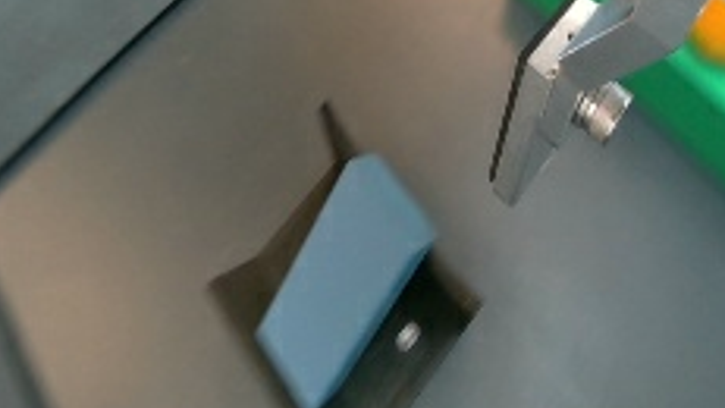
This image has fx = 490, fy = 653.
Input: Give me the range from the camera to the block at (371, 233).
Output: Around 24.6 centimeters.
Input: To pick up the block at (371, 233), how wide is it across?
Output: Around 5.4 centimeters.
